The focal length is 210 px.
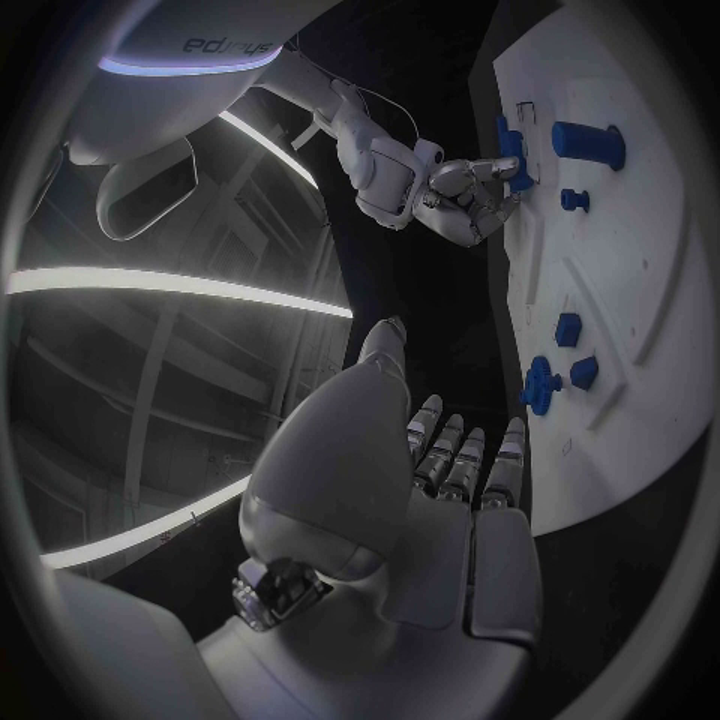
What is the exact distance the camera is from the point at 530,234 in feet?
0.57

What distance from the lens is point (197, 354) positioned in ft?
4.99

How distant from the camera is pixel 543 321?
195mm

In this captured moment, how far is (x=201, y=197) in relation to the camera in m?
1.33

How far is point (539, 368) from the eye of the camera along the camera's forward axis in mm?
194
